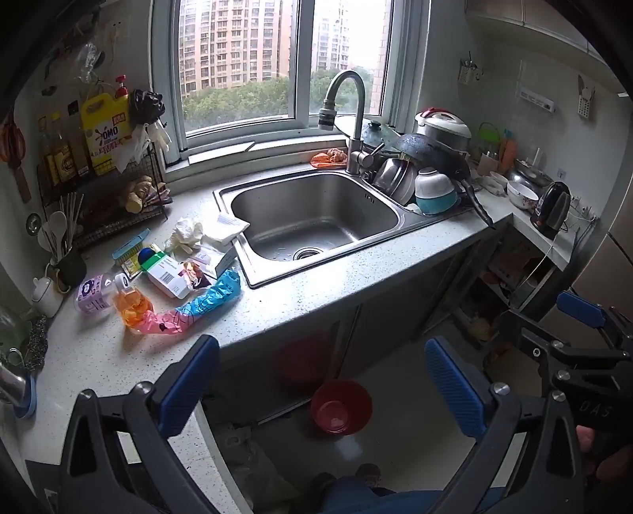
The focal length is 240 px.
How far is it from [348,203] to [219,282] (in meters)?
0.537

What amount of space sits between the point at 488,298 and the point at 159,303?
137.3 centimetres

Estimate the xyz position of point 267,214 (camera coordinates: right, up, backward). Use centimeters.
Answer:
(-16.5, 15.9, -73.9)

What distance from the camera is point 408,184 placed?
0.639 metres

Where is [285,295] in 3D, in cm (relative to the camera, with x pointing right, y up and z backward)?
(-5.5, -5.0, -38.7)

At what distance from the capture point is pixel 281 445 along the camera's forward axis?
76.4cm

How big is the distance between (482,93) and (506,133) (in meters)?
0.263

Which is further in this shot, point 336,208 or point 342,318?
point 336,208

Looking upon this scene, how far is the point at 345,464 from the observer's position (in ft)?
2.346

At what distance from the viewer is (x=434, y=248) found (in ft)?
1.627

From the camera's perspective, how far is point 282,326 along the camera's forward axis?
0.352m

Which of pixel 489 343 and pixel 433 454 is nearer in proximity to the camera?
pixel 433 454

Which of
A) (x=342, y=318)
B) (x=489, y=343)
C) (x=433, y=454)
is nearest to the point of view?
(x=342, y=318)

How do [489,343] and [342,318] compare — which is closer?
[342,318]

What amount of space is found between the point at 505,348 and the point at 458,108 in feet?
4.092

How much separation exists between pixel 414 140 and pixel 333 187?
307mm

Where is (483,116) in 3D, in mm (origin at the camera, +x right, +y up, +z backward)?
(935, 844, -944)

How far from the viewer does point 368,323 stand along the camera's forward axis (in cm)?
59.7

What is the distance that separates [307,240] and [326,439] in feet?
2.609

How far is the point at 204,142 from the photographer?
25.97 inches

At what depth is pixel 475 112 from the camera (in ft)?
3.080

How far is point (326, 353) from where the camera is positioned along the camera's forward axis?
574mm

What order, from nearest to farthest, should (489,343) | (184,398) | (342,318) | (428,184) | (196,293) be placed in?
(184,398)
(196,293)
(342,318)
(428,184)
(489,343)
